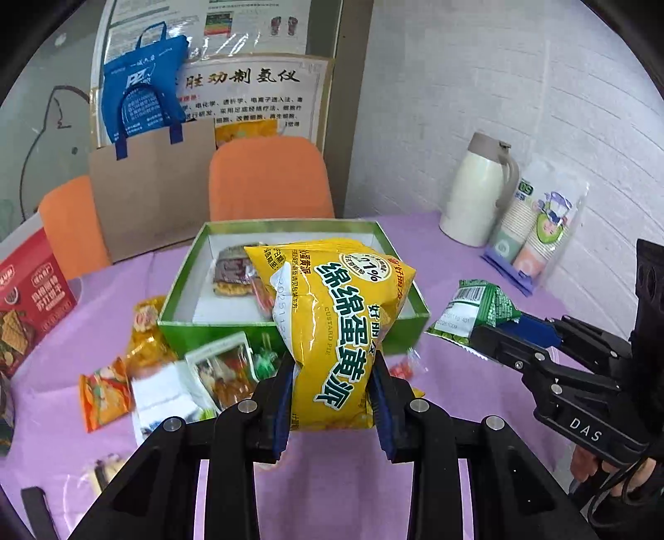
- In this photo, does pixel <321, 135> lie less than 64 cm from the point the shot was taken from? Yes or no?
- no
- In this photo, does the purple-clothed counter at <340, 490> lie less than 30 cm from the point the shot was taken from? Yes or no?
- yes
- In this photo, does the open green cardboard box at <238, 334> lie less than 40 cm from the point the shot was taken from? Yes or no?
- yes
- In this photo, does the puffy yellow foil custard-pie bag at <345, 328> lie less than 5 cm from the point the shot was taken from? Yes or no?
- no
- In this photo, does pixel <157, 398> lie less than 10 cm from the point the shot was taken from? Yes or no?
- no
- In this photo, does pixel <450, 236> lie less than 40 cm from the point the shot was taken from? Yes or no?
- no
